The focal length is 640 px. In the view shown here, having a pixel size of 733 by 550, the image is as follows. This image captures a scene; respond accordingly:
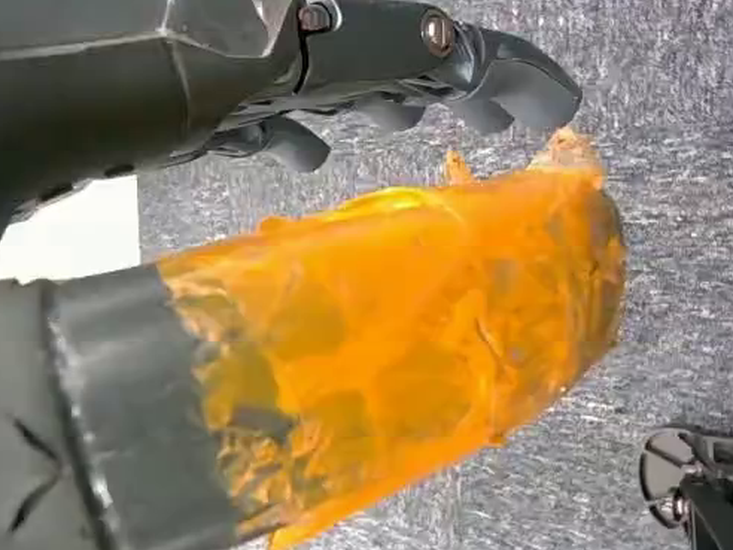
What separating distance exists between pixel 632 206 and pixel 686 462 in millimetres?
240

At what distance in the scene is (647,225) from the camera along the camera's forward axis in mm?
583

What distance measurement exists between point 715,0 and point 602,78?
113mm

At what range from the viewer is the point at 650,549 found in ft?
1.97

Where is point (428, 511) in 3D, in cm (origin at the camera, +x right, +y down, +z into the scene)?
(8.0, 30.6, 81.0)

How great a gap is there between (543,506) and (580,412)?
12.3 cm

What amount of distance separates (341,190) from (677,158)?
1.457 feet

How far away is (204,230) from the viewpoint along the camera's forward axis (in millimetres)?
1133

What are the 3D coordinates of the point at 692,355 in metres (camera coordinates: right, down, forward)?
(0.296, 0.073, 0.559)

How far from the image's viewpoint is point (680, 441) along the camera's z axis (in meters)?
0.56

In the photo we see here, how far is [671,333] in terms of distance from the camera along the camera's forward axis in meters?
0.57

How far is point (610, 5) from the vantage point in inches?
23.59

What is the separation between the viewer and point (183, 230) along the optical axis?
46.55 inches

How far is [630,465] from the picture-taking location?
0.61 meters

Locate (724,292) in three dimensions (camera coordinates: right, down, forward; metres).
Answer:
(0.312, 0.015, 0.536)

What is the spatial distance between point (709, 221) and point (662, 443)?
208mm

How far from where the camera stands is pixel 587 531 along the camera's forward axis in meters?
0.65

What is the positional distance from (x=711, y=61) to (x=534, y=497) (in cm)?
47.3
